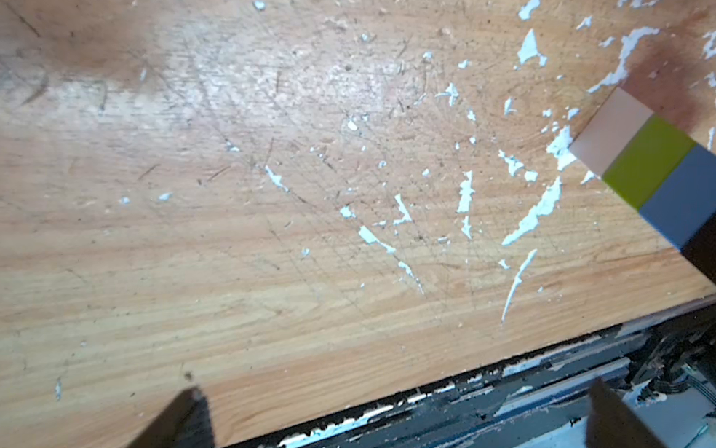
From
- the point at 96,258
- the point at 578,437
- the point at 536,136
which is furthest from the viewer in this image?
the point at 578,437

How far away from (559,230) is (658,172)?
73 millimetres

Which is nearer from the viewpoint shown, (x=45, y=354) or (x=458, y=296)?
(x=45, y=354)

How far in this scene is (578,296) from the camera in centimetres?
29.6

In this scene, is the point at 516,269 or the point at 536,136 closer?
the point at 536,136

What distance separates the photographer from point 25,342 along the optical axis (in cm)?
16.1

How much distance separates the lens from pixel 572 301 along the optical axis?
0.973ft

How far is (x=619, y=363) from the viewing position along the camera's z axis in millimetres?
418

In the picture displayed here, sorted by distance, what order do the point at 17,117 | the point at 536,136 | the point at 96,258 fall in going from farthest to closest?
the point at 536,136, the point at 96,258, the point at 17,117

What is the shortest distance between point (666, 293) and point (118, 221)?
359 millimetres

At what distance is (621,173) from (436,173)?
72 mm

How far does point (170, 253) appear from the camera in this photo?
0.525ft

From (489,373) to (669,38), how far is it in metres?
0.21

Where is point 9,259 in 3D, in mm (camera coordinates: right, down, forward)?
(-92, 7, 141)

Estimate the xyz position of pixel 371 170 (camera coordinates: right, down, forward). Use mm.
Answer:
(5, -18, 168)

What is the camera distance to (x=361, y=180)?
169 millimetres

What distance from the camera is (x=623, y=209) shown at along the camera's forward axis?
0.25 m

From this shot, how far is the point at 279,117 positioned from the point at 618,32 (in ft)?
0.42

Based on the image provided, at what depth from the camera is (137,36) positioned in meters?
0.11

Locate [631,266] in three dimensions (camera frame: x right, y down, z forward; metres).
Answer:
(0.169, 0.023, 0.300)

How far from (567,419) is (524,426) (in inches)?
2.43

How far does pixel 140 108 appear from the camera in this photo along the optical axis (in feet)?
0.41

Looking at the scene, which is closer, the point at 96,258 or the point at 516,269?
the point at 96,258
